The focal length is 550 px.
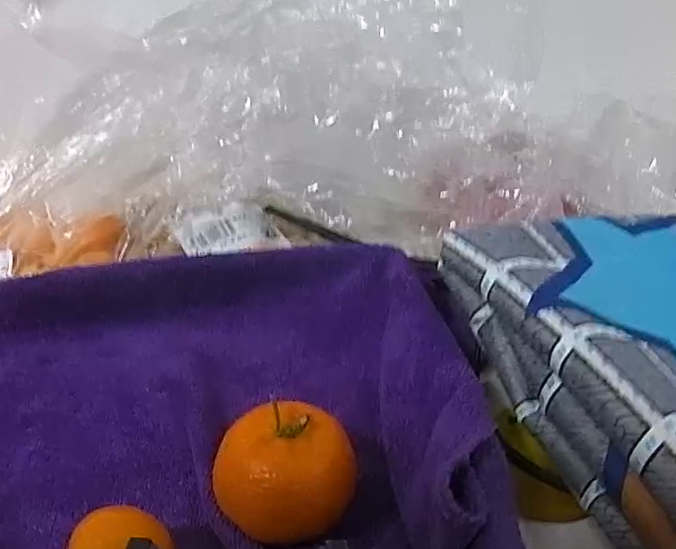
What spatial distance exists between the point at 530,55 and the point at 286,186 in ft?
0.699

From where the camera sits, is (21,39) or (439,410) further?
(21,39)

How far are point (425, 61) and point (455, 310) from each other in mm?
192

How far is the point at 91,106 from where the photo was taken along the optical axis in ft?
1.135

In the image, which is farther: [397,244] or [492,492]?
[397,244]

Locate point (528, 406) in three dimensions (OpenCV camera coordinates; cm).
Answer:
(7.1, 4.4, 19.1)

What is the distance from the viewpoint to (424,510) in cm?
13.4

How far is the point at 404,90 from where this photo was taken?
13.55 inches

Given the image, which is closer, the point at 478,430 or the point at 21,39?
the point at 478,430

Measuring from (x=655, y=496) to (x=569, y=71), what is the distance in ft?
1.111

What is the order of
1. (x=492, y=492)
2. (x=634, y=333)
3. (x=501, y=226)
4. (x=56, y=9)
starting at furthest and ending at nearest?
(x=56, y=9) > (x=501, y=226) > (x=634, y=333) > (x=492, y=492)

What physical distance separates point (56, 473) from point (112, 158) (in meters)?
0.224

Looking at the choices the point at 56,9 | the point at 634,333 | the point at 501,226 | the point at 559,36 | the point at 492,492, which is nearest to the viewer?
the point at 492,492

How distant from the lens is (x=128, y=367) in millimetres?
232

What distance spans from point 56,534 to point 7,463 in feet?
0.161

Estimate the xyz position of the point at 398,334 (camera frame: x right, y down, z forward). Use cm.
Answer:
(2.3, 2.2, 20.8)

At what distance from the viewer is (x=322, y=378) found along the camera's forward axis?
21.9 centimetres

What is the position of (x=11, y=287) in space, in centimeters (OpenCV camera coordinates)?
(-16.8, -0.1, 25.3)

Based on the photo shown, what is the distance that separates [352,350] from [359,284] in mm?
33

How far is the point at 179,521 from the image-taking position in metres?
0.157

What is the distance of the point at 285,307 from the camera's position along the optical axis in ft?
0.828

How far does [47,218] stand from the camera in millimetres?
314

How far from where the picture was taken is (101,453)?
18.5 cm
